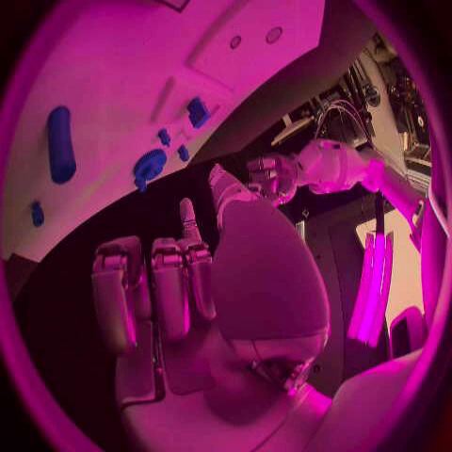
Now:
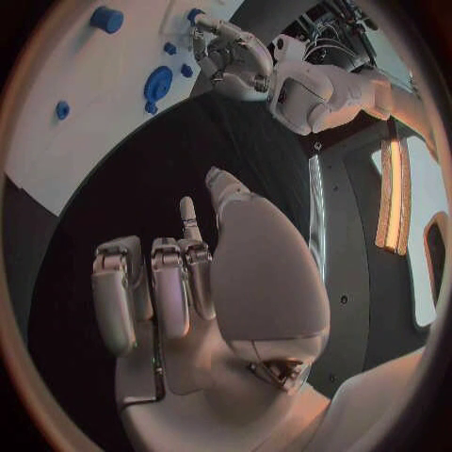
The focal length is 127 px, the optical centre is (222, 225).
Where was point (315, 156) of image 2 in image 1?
[302, 222]
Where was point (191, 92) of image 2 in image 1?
[188, 163]
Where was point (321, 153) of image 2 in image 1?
[308, 221]
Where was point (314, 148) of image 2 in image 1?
[301, 215]
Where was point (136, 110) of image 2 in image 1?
[123, 184]
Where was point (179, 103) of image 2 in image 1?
[173, 172]
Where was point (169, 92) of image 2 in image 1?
[163, 166]
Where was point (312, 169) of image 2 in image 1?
[297, 235]
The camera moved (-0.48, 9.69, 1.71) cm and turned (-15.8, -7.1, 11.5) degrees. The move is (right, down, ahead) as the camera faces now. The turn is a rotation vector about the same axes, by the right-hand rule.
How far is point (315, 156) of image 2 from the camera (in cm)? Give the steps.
Match in image 1: (302, 222)
Lens distortion: too large to triangulate
Estimated depth ~ 205.4 cm
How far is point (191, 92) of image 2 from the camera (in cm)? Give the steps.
Match in image 1: (188, 163)
Lens distortion: too large to triangulate
Estimated depth ~ 28.6 cm
